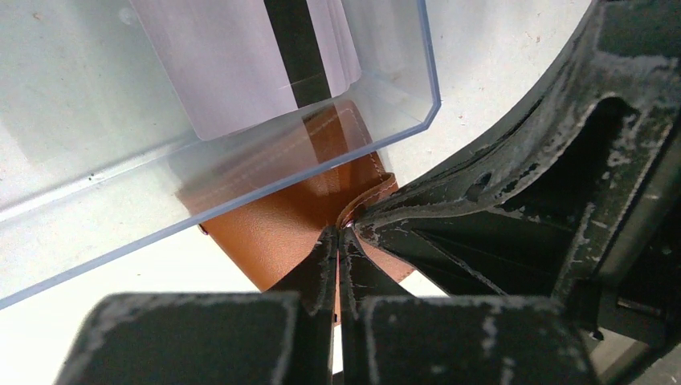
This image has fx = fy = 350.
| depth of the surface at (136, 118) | 124 mm |
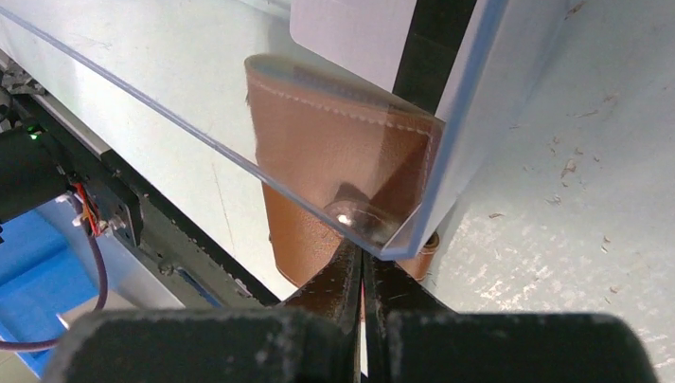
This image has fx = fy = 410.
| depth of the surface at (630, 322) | 116 mm |
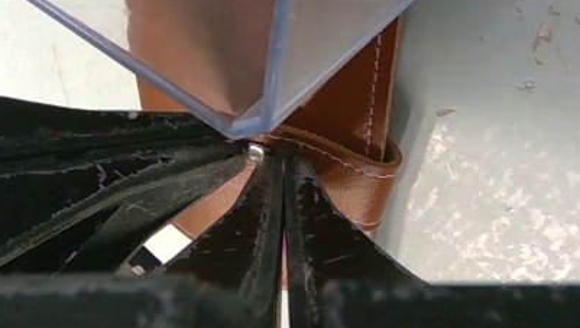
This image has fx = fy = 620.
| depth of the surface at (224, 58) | 147 mm |
